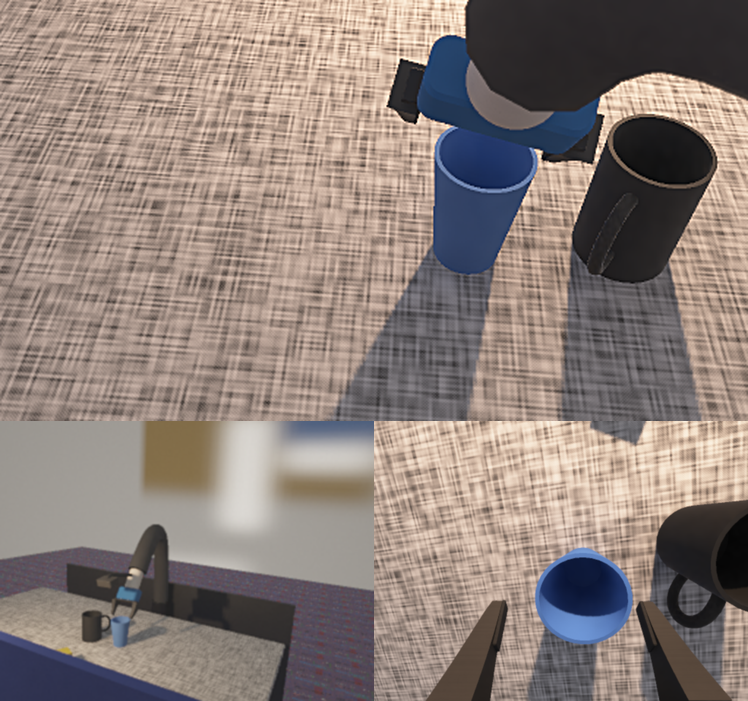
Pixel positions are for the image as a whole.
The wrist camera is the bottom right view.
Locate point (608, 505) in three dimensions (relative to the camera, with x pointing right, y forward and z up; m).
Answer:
(0.050, 0.223, 0.059)

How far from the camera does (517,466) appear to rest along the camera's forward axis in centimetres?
22.5

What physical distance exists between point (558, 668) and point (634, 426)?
0.944 feet

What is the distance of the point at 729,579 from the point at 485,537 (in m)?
0.247

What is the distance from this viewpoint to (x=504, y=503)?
0.234m

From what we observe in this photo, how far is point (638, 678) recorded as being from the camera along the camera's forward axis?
0.262 metres

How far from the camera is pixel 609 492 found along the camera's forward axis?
22.0 centimetres

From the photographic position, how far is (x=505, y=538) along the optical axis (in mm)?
242

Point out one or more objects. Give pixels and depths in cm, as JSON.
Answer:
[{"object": "cup", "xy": [584, 597], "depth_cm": 21.4}, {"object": "mug", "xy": [697, 554], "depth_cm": 14.5}]

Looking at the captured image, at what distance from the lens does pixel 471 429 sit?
22.2cm

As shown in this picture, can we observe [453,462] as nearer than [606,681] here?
Yes

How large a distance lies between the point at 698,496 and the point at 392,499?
0.339 m

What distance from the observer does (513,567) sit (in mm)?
248

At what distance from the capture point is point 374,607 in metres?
0.280

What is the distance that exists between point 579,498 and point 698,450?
12.2 cm

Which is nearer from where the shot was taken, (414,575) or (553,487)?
(553,487)

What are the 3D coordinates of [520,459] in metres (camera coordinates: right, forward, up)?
(-0.043, 0.223, 0.108)

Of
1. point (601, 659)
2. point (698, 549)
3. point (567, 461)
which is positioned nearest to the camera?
point (698, 549)
